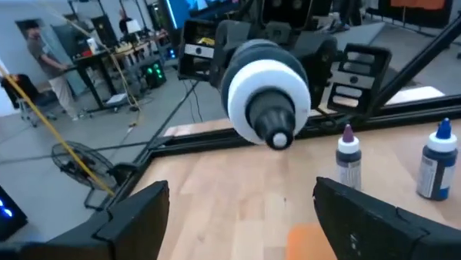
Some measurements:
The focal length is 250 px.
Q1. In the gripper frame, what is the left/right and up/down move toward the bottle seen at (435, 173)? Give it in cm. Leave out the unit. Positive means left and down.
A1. (-28.6, 10.0)

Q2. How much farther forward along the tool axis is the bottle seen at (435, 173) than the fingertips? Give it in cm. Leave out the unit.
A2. 20.3

